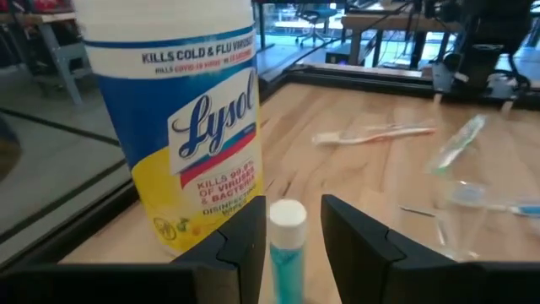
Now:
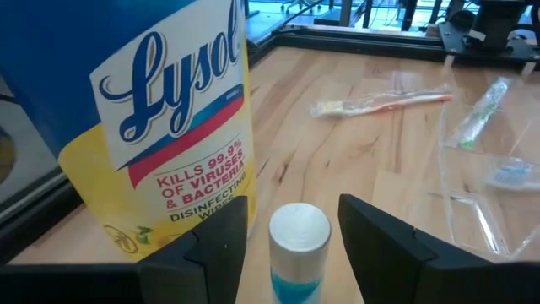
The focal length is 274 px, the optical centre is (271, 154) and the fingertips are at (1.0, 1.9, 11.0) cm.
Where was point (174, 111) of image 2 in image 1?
[212, 139]
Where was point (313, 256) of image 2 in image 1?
[294, 230]
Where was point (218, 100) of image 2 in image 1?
[239, 133]
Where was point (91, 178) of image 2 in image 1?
[153, 181]
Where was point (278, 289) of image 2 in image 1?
[273, 256]
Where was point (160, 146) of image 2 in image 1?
[202, 161]
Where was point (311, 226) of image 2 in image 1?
[294, 212]
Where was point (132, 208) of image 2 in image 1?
[178, 203]
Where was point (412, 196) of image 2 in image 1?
[389, 210]
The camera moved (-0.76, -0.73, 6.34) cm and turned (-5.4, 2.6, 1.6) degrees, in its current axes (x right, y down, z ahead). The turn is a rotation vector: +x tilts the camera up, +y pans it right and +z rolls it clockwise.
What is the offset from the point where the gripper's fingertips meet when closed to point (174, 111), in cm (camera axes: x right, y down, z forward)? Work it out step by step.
In image 1: (212, 139)
Lens distortion: small
With the camera's turn undone = (212, 139) rotated by (5.4, -2.6, -1.6) degrees = (197, 114)
Parallax in x = 197 - 174 = 23 px
Pixels from centre = 197 - 271 = -74 px
Depth = (focal length * move right - pixels from centre * move ahead) / parallax = (274 * (-0.76) - (-74) * 6.34) / 23 = (-208.24 - (-469.16)) / 23 = 260.92 / 23 = 11.3 cm
Right of the camera = (x - centre x) * depth / focal length = (174 - 271) * 11.3 / 274 = -4.0 cm
Down from the camera = (y - centre y) * depth / focal length = (111 - 154) * 11.3 / 274 = -1.8 cm
From the fingertips = (right, down, depth) - fingertips = (-4.0, -1.8, 11.3) - (1.0, 1.9, 11.0) = (-5.0, -3.7, 0.3) cm
If I closed now, would that point be between the fingertips? no
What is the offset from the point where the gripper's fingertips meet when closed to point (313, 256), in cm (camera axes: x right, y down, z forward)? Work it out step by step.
In image 1: (294, 230)
Lens distortion: small
With the camera's turn undone = (294, 230) rotated by (5.4, -2.6, -1.6) degrees = (283, 202)
Parallax in y = 202 - 256 = -54 px
Pixels from centre = 202 - 154 = 48 px
Depth = (focal length * move down - pixels from centre * move ahead) / parallax = (274 * (-0.73) - 48 * 6.34) / (-54) = (-200.02 - 304.32) / (-54) = -504.34 / (-54) = 9.3 cm
Right of the camera = (x - centre x) * depth / focal length = (313 - 271) * 9.3 / 274 = 1.4 cm
Down from the camera = (y - centre y) * depth / focal length = (256 - 154) * 9.3 / 274 = 3.5 cm
From the fingertips = (right, down, depth) - fingertips = (1.4, 3.5, 9.3) - (1.0, 1.9, 11.0) = (0.4, 1.6, -1.7) cm
If I closed now, would that point be between the fingertips? yes
